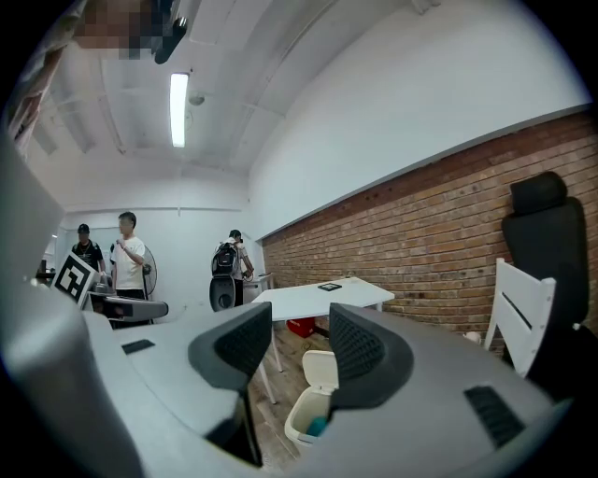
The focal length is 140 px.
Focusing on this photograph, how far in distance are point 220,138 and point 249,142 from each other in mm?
568

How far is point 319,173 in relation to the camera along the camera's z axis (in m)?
1.274

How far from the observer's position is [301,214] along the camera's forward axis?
1.537 metres

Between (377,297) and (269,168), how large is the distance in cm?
229.4

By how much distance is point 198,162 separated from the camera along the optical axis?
247.3cm

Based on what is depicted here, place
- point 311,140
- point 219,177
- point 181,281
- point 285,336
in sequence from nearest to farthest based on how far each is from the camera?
point 311,140, point 285,336, point 181,281, point 219,177

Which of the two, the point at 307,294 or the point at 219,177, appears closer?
the point at 307,294

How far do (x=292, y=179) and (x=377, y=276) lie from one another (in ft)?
4.544

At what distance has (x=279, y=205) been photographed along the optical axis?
6.301 ft

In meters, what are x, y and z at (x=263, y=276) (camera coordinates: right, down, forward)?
(-0.570, 0.634, 2.113)

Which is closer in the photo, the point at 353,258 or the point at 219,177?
the point at 353,258

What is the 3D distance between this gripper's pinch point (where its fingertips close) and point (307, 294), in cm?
84.7

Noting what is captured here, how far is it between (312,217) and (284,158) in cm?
94.6

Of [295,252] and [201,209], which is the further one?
[201,209]

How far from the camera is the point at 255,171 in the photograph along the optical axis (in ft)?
8.981

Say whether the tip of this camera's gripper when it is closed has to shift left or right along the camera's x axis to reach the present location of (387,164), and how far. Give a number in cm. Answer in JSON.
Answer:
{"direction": "right", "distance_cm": 57.4}

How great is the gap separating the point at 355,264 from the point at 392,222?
0.472 m

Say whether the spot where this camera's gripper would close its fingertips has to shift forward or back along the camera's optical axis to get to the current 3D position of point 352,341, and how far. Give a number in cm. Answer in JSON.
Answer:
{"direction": "back", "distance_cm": 3.8}

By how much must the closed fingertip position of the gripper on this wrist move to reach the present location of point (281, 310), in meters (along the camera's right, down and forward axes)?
(-0.089, 0.327, 0.560)

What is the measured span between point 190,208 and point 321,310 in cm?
296.7

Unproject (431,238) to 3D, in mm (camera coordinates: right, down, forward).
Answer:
(820, 13, 691)

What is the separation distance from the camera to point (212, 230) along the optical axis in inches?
98.79

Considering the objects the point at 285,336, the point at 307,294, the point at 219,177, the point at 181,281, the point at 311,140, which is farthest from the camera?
the point at 219,177

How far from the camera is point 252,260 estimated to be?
278.8 cm

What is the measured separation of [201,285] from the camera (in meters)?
2.186

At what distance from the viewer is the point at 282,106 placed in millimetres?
1613

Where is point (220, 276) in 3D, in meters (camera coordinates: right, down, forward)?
(-0.989, 0.499, 1.556)
